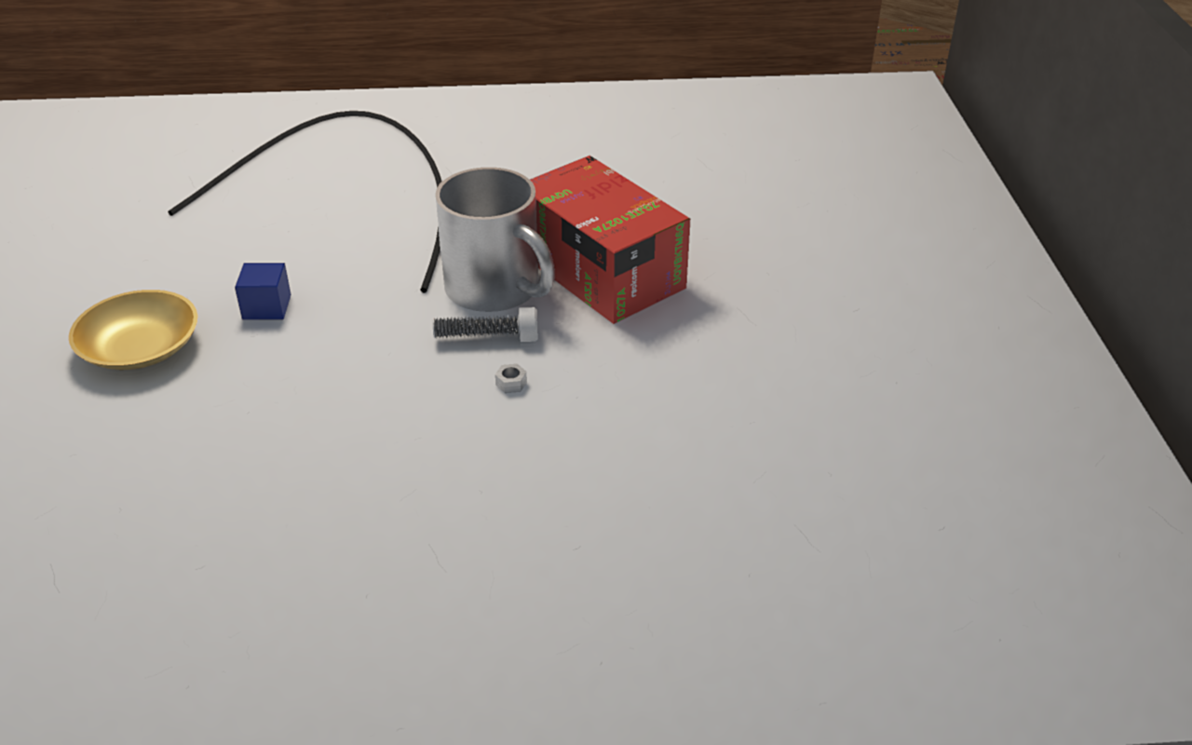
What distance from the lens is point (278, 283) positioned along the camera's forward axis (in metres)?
0.91

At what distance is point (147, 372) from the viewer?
0.87 m

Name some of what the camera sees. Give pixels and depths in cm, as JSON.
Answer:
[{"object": "bowl", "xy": [133, 329], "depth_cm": 90.6}]

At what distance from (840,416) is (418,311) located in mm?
324

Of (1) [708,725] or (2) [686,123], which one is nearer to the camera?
(1) [708,725]

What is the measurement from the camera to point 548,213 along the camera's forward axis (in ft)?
3.04

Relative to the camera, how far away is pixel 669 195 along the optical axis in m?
1.06

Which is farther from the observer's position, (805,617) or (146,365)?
(146,365)

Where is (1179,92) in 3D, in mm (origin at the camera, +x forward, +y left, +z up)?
(814, -387, 186)

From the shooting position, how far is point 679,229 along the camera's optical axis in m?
0.91

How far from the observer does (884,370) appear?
2.875 ft

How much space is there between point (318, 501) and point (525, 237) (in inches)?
9.56

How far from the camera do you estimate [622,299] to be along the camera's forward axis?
90.8 cm

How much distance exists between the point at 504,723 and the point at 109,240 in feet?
1.89

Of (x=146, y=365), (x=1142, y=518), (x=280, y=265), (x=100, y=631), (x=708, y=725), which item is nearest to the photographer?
(x=708, y=725)

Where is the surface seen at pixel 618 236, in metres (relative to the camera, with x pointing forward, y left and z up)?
(0.891, -0.017, 0.099)

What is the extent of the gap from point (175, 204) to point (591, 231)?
38.8 centimetres

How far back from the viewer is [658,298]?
935 millimetres
